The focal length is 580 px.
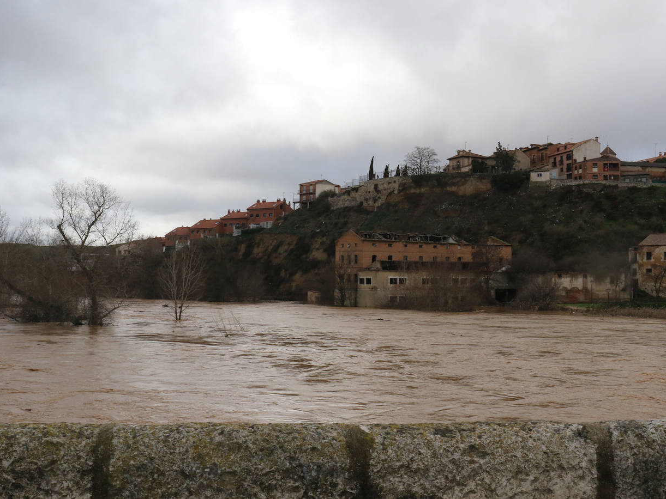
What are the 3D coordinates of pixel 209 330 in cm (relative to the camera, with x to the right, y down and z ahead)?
(-811, 531, 3816)

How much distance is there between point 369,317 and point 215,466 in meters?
53.4

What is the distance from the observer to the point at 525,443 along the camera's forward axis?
2663 millimetres

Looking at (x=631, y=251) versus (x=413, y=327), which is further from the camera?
(x=631, y=251)

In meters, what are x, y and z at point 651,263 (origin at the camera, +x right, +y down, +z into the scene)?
(37.50, 1.71, 68.26)

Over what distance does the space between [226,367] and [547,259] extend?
2592 inches

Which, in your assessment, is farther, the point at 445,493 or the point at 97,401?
the point at 97,401

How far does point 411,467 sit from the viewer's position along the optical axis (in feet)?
8.35

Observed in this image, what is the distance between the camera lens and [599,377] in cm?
1902

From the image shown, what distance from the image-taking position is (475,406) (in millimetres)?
13770

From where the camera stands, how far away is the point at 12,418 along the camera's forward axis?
11771mm

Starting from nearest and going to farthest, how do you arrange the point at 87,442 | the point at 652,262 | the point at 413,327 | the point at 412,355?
the point at 87,442 → the point at 412,355 → the point at 413,327 → the point at 652,262

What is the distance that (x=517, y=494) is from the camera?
2.61m

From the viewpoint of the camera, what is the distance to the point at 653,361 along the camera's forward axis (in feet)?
76.5

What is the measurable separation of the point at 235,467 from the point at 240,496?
0.12 meters

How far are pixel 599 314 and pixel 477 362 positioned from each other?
3982 cm

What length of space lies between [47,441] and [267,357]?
867 inches

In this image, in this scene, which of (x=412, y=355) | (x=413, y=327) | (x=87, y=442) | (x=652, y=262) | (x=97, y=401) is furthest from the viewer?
(x=652, y=262)

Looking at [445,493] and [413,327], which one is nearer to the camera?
[445,493]

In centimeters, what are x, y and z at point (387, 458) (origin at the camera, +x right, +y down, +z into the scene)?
(24, 92, 254)

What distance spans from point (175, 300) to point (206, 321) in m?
4.95

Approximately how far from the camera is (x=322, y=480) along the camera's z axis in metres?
2.50

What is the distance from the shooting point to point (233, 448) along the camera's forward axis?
252 cm
